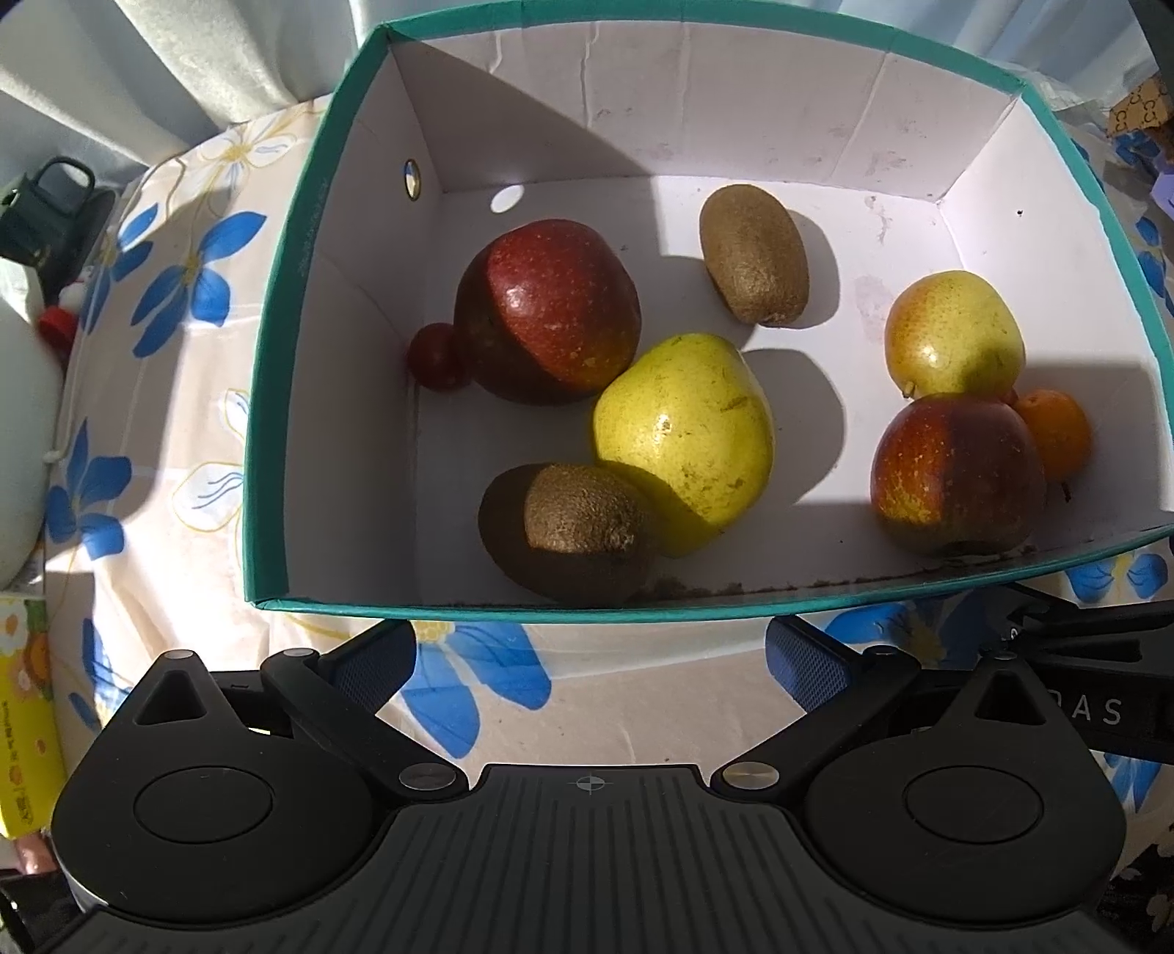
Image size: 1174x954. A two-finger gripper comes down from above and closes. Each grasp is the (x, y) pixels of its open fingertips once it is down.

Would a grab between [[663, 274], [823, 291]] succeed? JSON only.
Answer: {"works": true}

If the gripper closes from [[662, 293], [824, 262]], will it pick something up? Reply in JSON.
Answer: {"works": true}

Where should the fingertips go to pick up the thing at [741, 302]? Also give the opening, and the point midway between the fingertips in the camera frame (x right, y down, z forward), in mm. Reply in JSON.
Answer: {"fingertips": [[677, 277], [810, 266]], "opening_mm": 63, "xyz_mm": [69, -93, 218]}

